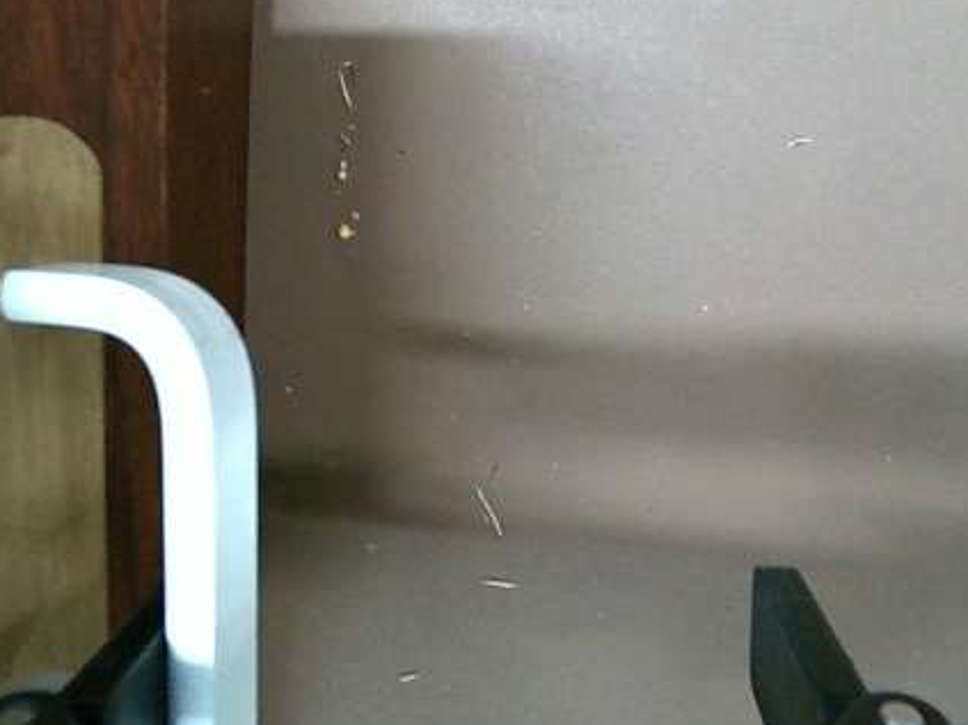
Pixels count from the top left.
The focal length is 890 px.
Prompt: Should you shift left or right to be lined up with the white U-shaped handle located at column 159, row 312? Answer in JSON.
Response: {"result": "left"}

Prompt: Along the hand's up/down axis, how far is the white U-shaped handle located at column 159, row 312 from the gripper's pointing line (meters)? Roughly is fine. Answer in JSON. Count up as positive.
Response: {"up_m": 0.06}

